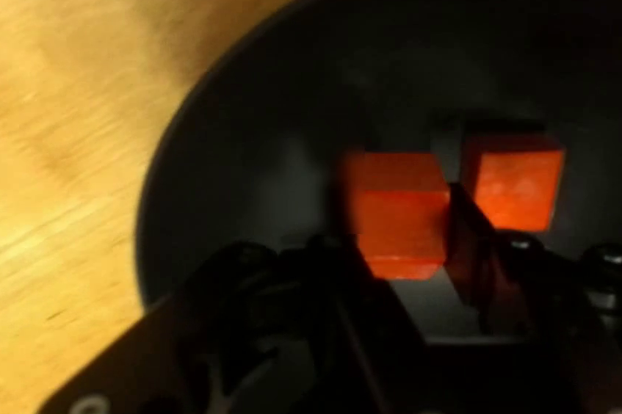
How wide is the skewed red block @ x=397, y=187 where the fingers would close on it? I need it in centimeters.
Roughly 2.8 cm.
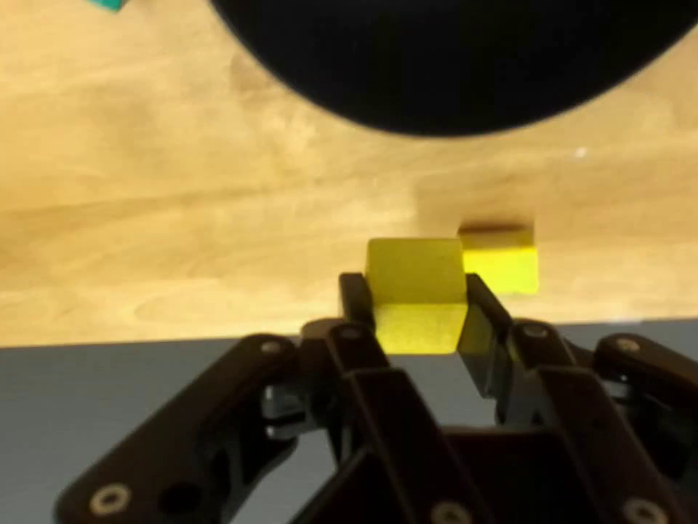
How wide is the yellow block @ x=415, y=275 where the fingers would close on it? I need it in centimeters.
Roughly 2.8 cm.
